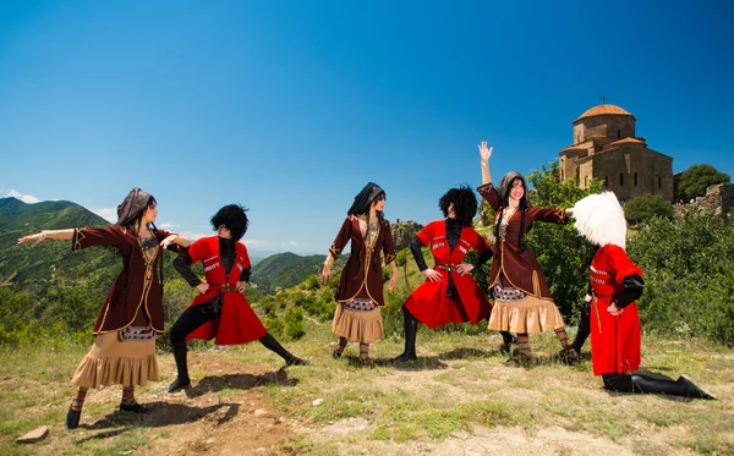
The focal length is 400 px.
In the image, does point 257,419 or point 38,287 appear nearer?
point 257,419

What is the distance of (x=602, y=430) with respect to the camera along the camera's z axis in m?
3.17

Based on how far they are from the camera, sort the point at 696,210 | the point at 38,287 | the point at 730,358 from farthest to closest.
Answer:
the point at 38,287 > the point at 696,210 > the point at 730,358

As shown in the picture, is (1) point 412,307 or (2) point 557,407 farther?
(1) point 412,307

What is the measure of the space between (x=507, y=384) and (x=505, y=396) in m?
0.46

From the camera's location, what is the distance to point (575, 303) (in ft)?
29.2

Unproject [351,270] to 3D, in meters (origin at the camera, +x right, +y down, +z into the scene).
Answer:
(-0.21, 0.59, 5.52)

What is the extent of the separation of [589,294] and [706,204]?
28.8m

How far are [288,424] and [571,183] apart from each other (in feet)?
32.5

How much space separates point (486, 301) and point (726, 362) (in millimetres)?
2900

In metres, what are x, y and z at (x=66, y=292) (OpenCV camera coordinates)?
(-11.53, 2.49, 15.35)

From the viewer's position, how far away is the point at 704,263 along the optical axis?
37.0 feet

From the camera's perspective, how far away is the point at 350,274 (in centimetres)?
552

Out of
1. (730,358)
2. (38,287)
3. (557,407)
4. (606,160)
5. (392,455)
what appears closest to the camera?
(392,455)

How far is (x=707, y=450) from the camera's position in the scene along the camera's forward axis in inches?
110

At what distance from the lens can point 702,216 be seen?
1231cm

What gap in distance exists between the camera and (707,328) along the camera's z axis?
6.11m

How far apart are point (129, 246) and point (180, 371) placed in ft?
5.15

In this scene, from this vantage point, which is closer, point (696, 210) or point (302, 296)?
point (696, 210)

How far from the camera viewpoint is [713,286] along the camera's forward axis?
6.86 meters

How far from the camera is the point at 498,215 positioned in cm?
555

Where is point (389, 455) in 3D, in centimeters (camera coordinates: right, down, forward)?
(16, 163, 287)

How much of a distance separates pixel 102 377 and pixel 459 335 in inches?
219
